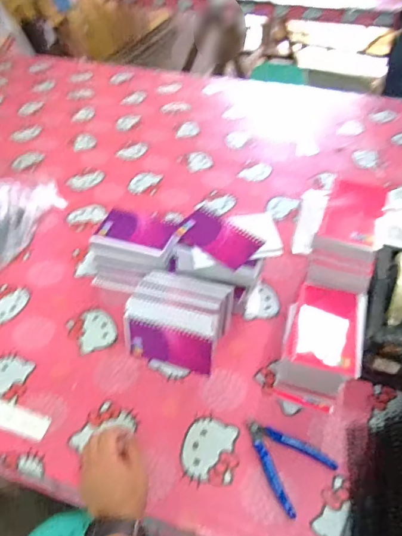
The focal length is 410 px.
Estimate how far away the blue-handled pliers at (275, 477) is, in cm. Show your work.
Edge pixels: (251, 422), (293, 519)
True size across the line of sight ≈ 13.5 cm
Size in the image = √((293 - 251)² + (519 - 422)²) = 106 px
Distance from the camera = focal length × true size / size in the image = 410 × 13.5 / 106 = 52.2 cm
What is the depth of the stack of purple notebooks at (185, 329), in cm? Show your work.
Edge pixels: (126, 302), (225, 330)
True size across the line of sight ≈ 15.9 cm
Size in the image = √((225 - 126)² + (330 - 302)²) = 103 px
Distance from the camera = focal length × true size / size in the image = 410 × 15.9 / 103 = 63.3 cm
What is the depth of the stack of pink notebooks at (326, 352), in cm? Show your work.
Edge pixels: (333, 289), (311, 404)
True size across the line of sight ≈ 16.3 cm
Size in the image = √((333 - 311)² + (404 - 289)²) = 117 px
Distance from the camera = focal length × true size / size in the image = 410 × 16.3 / 117 = 57.1 cm
